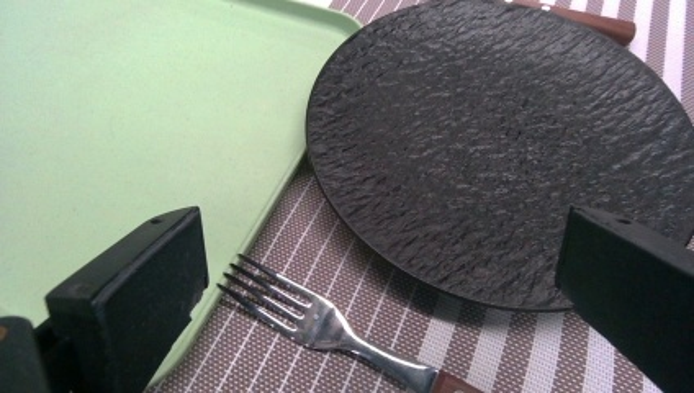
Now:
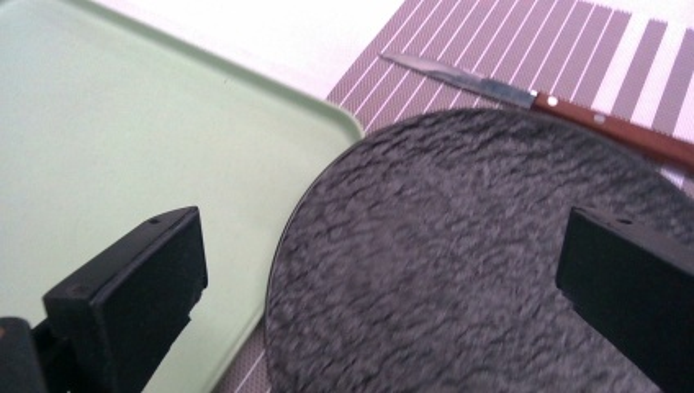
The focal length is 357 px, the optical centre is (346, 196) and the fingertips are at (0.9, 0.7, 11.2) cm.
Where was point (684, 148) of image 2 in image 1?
[618, 25]
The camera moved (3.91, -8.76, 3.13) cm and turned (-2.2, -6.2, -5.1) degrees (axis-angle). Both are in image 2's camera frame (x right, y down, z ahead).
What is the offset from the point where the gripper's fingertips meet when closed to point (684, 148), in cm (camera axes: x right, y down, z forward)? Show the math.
Match in image 1: (618, 25)
Lens distortion: small
Corrected for the turn = (618, 25) rotated by (2.2, 6.2, 5.1) degrees = (708, 19)
Disparity in y = 19 - 148 = -129 px
Pixels from centre = 19 - 196 = -177 px
Depth = (focal length · move down - pixels from centre · move ahead) / disparity = (357 · (-8.76) - (-177) · 3.13) / (-129) = (-3127.32 - (-554.01)) / (-129) = -2573.31 / (-129) = 19.9 cm
Right of the camera ≈ 19.0 cm
Down from the camera ≈ -2.7 cm
Offset = (right, down, depth) - fingertips = (19.0, -2.7, 19.9) - (0.9, 0.7, 11.2) = (18.1, -3.4, 8.7) cm
Between the fingers? no
